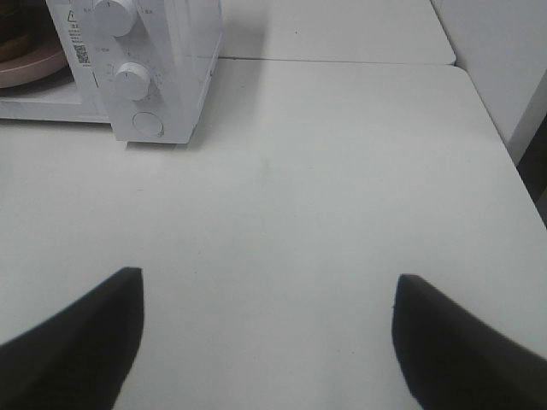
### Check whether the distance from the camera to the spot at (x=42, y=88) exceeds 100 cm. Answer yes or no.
No.

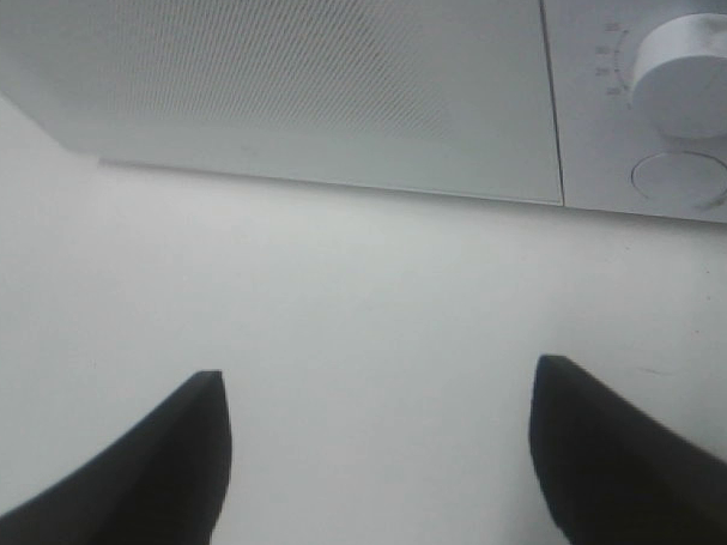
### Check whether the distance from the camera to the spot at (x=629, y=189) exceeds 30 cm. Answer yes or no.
No.

